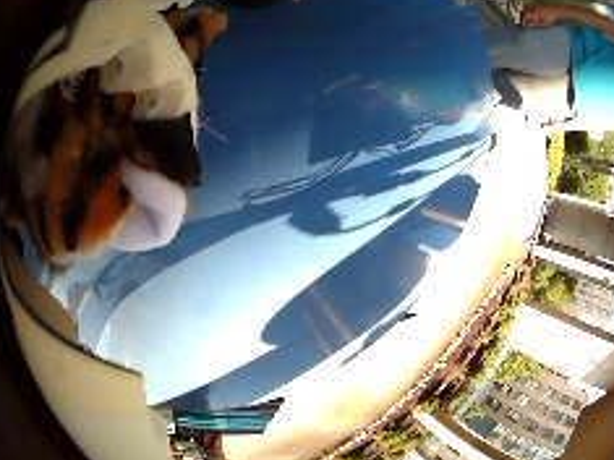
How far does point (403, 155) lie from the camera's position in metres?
0.218

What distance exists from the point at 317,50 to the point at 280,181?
0.131 meters

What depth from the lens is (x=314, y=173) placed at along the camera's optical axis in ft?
0.607

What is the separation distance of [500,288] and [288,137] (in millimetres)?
5196

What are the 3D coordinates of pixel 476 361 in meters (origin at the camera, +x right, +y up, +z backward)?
(3.511, -3.114, -2.806)

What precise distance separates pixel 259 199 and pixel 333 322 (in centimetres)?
19.2

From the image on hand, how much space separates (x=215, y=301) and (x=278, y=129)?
0.561 ft

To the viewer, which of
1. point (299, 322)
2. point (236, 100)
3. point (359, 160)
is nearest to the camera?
point (236, 100)

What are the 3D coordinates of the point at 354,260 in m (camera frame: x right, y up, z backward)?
(0.057, -0.038, -0.238)

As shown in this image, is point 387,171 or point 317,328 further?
point 317,328

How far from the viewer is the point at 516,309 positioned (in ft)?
9.032

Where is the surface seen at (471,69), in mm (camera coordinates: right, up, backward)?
(301, 314, -213)

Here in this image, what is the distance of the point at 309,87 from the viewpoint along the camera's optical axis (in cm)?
15.4

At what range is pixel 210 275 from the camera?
178mm

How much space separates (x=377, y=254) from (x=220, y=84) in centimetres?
25.5

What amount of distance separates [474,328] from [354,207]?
15.597 feet

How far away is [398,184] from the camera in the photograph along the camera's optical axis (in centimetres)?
23.0

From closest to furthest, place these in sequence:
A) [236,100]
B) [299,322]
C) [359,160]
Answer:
[236,100] → [359,160] → [299,322]

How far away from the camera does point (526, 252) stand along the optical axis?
2.952m

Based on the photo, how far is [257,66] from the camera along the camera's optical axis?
133 mm

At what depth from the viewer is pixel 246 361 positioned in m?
0.227

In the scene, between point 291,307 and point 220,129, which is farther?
point 291,307

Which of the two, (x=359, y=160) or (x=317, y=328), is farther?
(x=317, y=328)
